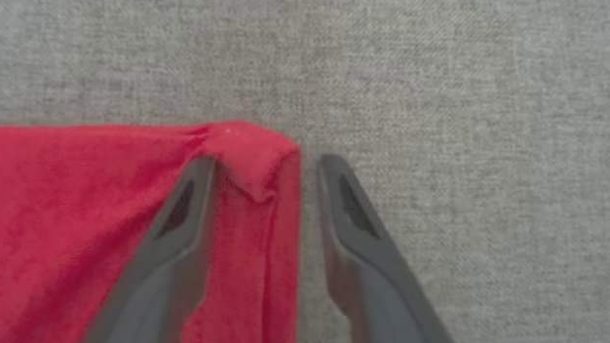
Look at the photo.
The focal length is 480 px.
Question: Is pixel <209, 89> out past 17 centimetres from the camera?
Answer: No.

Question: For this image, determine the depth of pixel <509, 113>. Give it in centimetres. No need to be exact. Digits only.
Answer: 11

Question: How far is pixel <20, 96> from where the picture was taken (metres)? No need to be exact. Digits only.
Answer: 0.09

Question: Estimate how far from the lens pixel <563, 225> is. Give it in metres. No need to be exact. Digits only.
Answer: 0.11

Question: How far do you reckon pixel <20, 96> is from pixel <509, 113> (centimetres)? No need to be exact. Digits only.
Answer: 10

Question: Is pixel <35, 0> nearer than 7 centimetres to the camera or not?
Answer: No.

